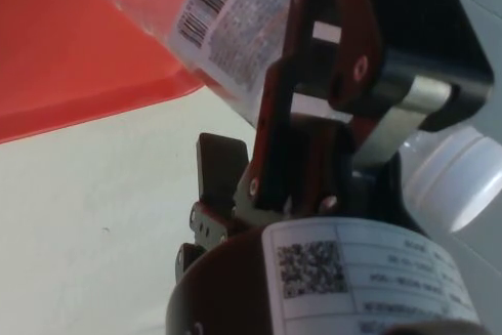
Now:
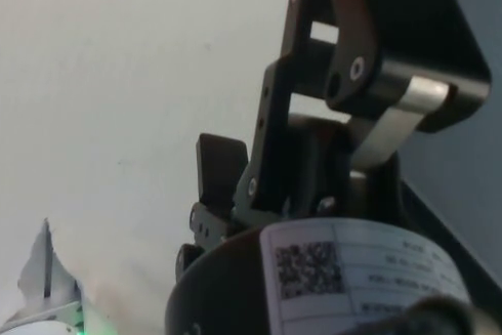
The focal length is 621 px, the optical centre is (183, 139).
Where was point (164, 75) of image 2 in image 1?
[58, 268]
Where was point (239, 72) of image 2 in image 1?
[136, 242]
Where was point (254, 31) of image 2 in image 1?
[154, 204]
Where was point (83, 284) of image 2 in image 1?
out of view
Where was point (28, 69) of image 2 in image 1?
out of view
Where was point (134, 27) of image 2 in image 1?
[28, 234]
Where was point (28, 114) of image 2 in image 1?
out of view
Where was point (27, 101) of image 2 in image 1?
out of view
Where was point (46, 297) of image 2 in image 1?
out of view
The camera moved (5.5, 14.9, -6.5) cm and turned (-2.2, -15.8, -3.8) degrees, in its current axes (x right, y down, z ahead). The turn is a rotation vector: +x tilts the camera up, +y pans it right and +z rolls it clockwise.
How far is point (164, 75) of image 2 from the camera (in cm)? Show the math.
Match in image 1: (58, 268)
Lens distortion: small
With the camera's turn undone = (58, 268) rotated by (2.2, 15.8, 3.8) degrees = (224, 238)
Disparity in y = 238 - 75 = 163 px
Pixels from centre = 238 - 139 = 99 px
Depth = (focal length × move down - pixels from centre × move ahead) / disparity = (621 × 14.9 - 99 × (-6.5)) / 163 = (9252.9 - (-643.5)) / 163 = 9896.4 / 163 = 60.7 cm
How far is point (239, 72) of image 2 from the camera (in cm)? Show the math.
Match in image 1: (136, 242)
Lens distortion: small
With the camera's turn undone = (136, 242) rotated by (2.2, 15.8, 3.8) degrees = (303, 221)
Disparity in y = 221 - 72 = 149 px
Pixels from centre = 221 - 139 = 82 px
Depth = (focal length × move down - pixels from centre × move ahead) / disparity = (621 × 14.9 - 82 × (-6.5)) / 149 = (9252.9 - (-533)) / 149 = 9785.9 / 149 = 65.7 cm
